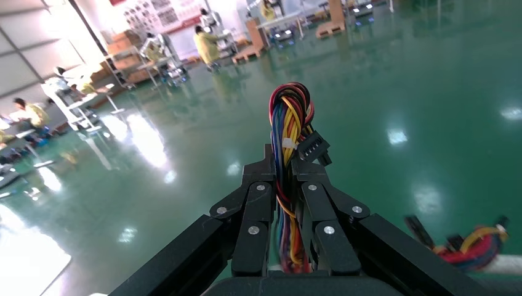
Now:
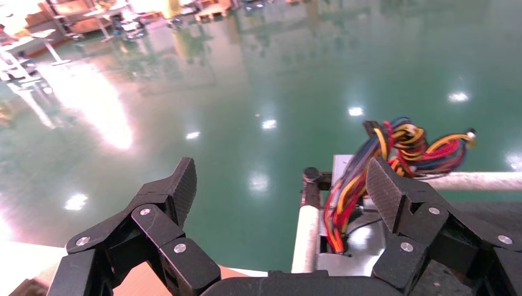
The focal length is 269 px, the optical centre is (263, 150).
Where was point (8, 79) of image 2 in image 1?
[77, 130]
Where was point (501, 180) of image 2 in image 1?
out of view
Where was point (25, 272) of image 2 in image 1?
out of view
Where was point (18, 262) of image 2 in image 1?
out of view
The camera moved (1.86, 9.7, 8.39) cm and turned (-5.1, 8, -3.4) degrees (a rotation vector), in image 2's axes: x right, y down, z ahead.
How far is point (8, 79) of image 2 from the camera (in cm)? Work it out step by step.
Same point in image 1: (77, 130)
Lens distortion: small
Corrected for the turn = (77, 130) rotated by (5.1, -8, 3.4) degrees = (15, 88)
Shift in y = 88 − 79 = 9 px, too small to triangulate
Depth ≈ 467.0 cm
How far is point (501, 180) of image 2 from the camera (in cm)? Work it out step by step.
Same point in image 1: out of view, so can't triangulate
Depth ≈ 39.2 cm
